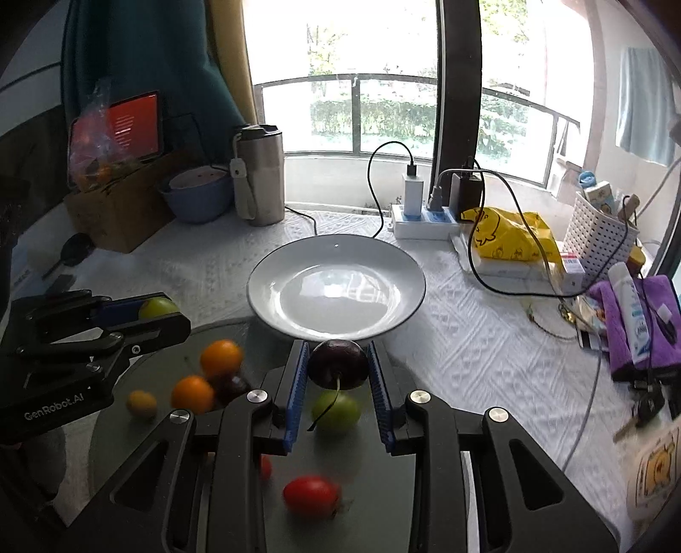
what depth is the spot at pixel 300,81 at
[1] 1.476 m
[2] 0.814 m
[1] 1.476 m
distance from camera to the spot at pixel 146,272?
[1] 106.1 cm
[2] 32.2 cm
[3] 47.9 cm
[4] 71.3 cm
[2] 32.2 cm
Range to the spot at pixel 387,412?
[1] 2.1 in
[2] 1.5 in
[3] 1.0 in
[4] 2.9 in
[4] 2.9 in
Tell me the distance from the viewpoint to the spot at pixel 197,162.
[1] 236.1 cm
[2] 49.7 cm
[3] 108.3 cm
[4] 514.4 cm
[2] 49.7 cm
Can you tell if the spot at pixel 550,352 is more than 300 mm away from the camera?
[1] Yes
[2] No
[2] No
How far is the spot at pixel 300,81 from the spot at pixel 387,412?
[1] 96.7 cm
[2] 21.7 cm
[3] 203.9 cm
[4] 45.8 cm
[3] 203.9 cm
